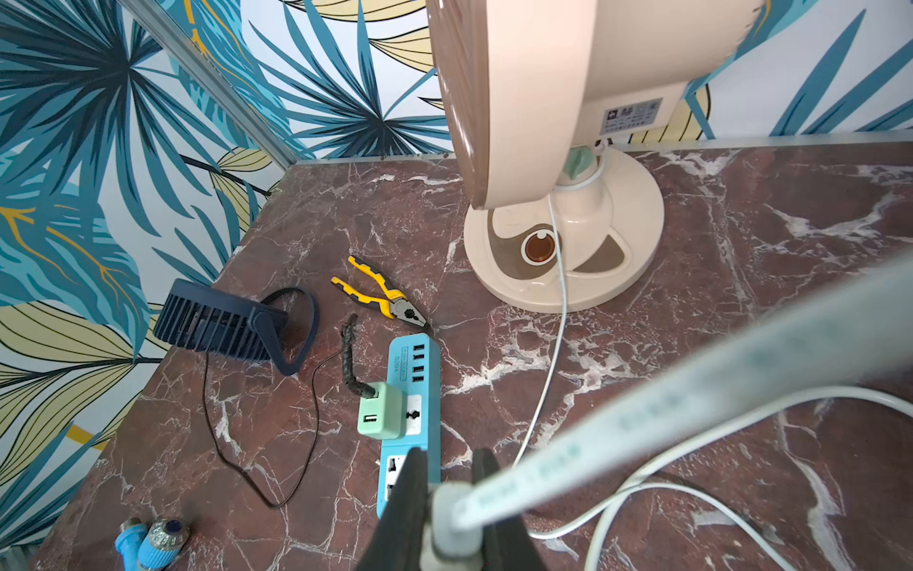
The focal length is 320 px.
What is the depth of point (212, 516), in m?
0.374
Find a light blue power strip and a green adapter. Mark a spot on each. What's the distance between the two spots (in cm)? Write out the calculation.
Light blue power strip: at (413, 363), depth ≈ 33.8 cm
Green adapter: at (382, 419), depth ≈ 27.3 cm
Gap in the image plane ≈ 3.5 cm
Depth gap = 33.8 − 27.3 = 6.5 cm
Distance = √(gap in the image plane² + depth gap²) = √(3.5² + 6.5²) = 7.4 cm
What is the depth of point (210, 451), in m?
0.420
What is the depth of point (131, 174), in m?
0.530
